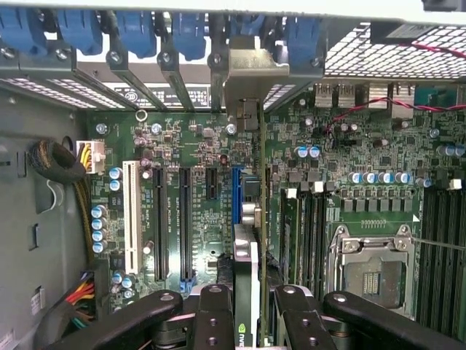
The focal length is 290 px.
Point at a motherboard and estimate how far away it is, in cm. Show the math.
Position in the image: (350, 180)
Edges: (92, 194), (454, 218)
Apparent size = sqrt((454 - 92)**2 + (218 - 194)**2) = 363 px
Real size ~ 30.1 cm
Depth = focal length * real size / apparent size = 290 * 30.1 / 363 = 24.0 cm
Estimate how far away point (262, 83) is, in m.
0.128
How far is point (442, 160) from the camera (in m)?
0.241
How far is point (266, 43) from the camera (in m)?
0.116
